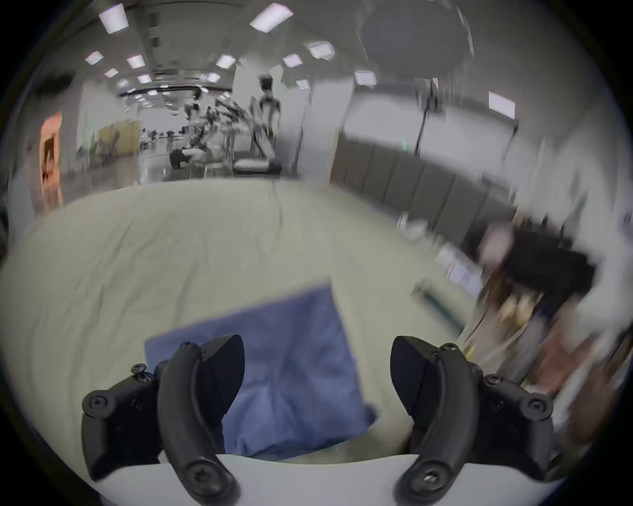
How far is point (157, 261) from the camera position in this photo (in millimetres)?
283

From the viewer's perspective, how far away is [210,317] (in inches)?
9.32

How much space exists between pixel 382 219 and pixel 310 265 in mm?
612

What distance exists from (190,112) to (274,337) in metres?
3.897

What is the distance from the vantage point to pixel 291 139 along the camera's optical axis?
3.250 metres

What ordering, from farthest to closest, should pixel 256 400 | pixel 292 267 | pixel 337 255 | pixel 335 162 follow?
pixel 335 162 → pixel 337 255 → pixel 292 267 → pixel 256 400

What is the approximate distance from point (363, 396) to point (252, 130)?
9.096 feet

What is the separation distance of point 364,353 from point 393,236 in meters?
0.568

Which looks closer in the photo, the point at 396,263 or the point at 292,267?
the point at 292,267

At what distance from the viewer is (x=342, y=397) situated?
19.2 centimetres

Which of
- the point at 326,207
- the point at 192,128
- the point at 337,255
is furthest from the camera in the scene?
the point at 192,128

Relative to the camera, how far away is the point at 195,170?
1.151 metres

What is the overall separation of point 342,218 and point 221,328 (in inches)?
24.11

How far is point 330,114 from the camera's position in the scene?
2.405 meters

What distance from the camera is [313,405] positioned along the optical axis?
176 millimetres

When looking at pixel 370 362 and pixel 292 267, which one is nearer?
pixel 370 362

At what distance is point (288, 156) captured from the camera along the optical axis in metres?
3.419

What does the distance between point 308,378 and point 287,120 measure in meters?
4.256

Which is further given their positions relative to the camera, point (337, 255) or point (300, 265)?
point (337, 255)

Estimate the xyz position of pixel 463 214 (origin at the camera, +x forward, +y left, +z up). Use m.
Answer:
(0.656, -0.652, 0.175)

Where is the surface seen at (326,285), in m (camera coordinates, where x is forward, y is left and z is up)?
(0.375, -0.019, -0.063)

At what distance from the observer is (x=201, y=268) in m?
0.311

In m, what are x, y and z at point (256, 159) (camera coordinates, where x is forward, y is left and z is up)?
(2.353, 0.858, 1.337)
